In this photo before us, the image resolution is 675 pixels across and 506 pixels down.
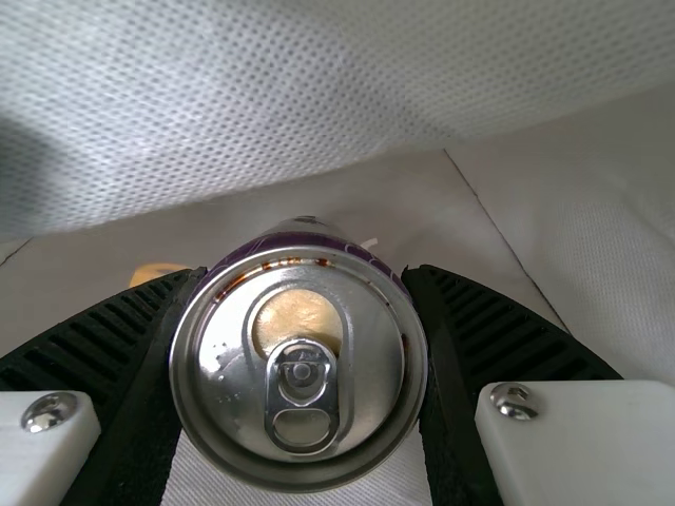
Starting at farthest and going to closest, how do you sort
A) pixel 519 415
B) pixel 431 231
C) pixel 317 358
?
pixel 431 231 > pixel 317 358 > pixel 519 415

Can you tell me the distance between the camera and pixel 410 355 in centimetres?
9.2

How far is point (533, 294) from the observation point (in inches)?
10.54

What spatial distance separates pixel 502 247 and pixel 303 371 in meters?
0.240

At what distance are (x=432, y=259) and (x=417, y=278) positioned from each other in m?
0.186

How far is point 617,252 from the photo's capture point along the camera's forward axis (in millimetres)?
274

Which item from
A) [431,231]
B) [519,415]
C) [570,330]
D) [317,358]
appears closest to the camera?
[519,415]

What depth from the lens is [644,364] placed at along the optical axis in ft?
0.774

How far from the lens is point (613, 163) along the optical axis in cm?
29.5

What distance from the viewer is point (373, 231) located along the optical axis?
0.308 meters

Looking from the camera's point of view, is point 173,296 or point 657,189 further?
point 657,189

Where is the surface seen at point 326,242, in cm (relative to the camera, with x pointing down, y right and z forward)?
(-0.2, -0.2, 8.9)

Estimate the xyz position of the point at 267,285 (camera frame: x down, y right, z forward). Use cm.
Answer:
(0.7, -1.5, 8.7)

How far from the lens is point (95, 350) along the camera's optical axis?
8.1cm

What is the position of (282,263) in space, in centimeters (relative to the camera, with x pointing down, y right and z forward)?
(0.2, -1.2, 8.7)

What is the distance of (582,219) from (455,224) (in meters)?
0.088

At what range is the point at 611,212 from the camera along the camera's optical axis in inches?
11.45

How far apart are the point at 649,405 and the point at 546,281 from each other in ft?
0.748

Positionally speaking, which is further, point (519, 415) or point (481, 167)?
point (481, 167)

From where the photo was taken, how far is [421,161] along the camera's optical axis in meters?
0.341

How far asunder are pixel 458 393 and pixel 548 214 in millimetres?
266

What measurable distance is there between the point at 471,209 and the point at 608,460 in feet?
0.886

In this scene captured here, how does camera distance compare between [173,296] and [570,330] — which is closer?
[173,296]
